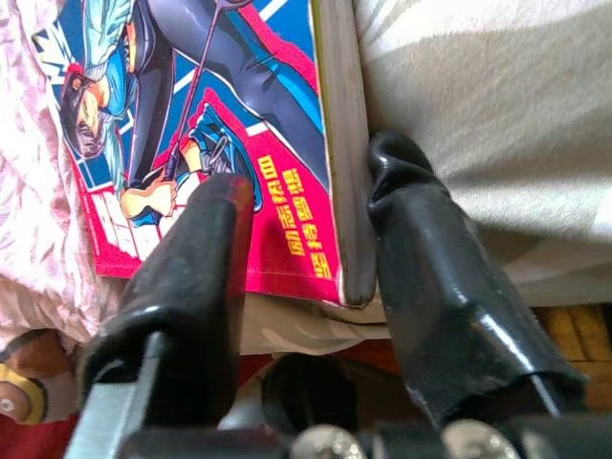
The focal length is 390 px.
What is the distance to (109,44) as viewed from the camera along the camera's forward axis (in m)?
0.152

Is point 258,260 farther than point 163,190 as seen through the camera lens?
No

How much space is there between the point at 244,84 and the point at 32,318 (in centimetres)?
30.3

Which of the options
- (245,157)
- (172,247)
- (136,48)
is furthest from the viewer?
(136,48)

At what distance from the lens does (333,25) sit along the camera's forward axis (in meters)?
0.086

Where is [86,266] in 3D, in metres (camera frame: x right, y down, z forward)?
(-0.127, 0.024, 0.224)

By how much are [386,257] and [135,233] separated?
5.27 inches

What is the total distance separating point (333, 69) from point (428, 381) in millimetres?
68

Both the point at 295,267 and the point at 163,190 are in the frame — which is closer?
the point at 295,267

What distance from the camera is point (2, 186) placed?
0.266 m

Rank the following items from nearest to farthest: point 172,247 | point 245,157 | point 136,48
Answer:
point 172,247 → point 245,157 → point 136,48

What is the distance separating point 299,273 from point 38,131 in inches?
8.04

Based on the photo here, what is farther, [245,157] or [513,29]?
[245,157]

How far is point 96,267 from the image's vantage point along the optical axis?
219 mm

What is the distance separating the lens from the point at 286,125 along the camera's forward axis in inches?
3.81

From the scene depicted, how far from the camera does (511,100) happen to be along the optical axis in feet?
0.247

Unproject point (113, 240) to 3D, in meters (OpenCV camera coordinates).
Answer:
(-0.099, 0.007, 0.198)

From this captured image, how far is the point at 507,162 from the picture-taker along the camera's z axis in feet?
0.264

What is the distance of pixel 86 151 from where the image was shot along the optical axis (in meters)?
0.193

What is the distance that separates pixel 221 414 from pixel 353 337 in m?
0.086

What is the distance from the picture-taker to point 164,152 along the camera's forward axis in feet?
0.466

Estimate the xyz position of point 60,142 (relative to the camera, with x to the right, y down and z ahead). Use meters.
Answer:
(-0.132, -0.046, 0.207)
